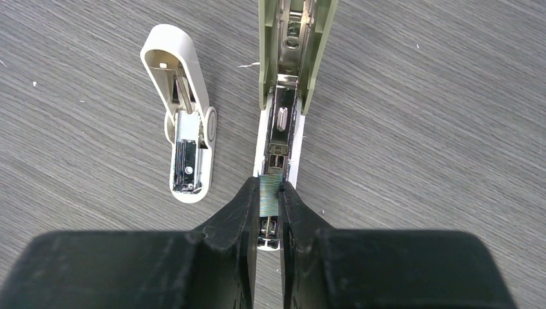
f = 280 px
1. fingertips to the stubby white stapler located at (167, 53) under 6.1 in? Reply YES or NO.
YES.
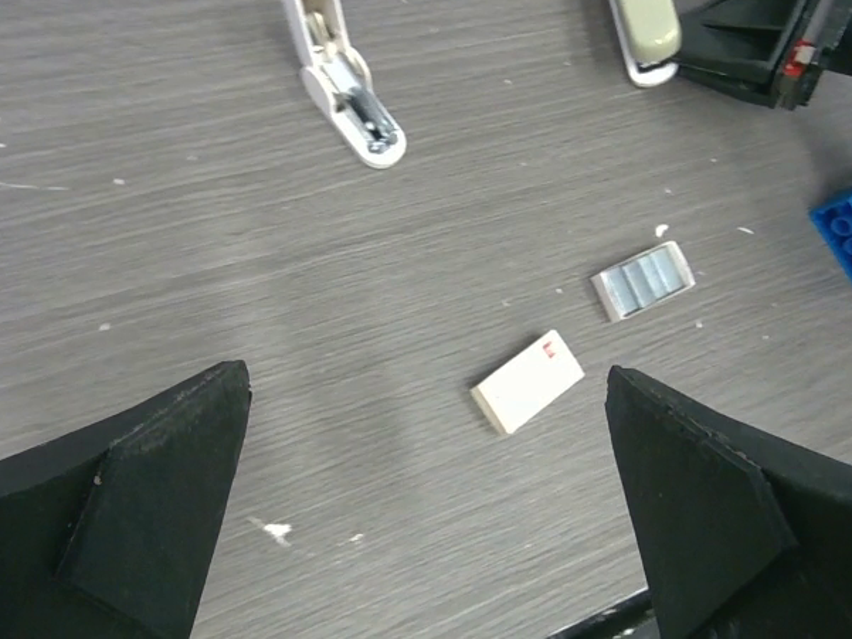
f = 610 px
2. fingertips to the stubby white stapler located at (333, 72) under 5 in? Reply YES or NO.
NO.
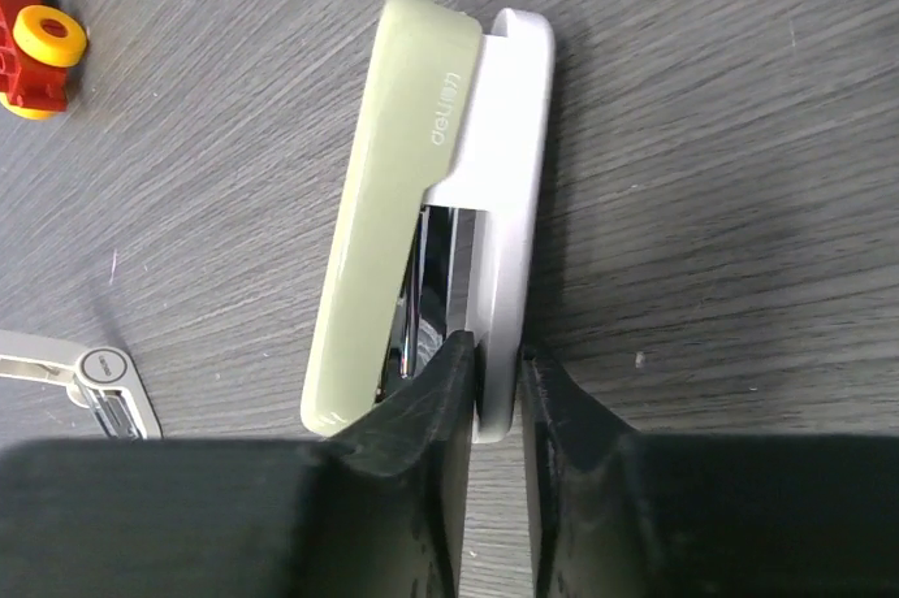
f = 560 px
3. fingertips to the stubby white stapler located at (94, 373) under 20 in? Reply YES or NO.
YES.
